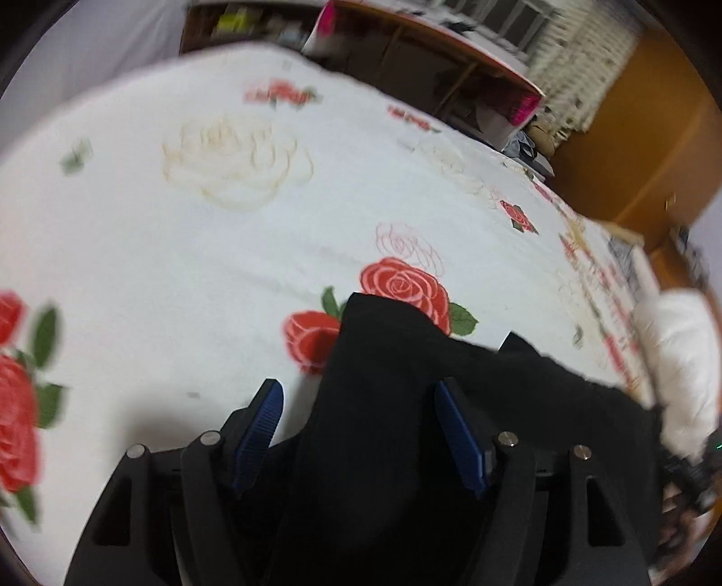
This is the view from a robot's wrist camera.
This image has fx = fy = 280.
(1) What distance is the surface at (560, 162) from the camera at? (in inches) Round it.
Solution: 45
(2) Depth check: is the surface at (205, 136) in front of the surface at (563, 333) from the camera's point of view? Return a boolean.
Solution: True
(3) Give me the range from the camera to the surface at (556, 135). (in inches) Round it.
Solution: 42
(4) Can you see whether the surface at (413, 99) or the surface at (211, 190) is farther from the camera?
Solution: surface at (413, 99)
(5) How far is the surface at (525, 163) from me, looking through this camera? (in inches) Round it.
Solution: 41
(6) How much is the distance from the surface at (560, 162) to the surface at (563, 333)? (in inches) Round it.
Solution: 60
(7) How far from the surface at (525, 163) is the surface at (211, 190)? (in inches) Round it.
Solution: 55
